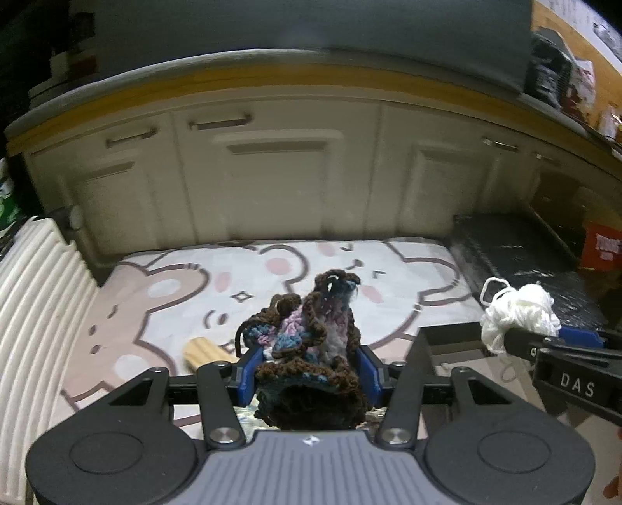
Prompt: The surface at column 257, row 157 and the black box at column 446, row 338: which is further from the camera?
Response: surface at column 257, row 157

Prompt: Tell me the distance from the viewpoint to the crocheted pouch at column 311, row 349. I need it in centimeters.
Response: 12

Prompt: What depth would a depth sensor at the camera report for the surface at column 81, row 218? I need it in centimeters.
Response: 42

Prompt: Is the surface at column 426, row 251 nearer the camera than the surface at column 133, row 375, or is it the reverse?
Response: surface at column 133, row 375

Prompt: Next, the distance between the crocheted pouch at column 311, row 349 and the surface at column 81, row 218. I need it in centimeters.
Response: 56

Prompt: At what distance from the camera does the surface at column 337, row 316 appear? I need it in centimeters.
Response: 13

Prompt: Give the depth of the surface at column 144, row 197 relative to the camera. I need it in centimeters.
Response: 48

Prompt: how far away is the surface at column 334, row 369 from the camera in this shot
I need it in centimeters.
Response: 12

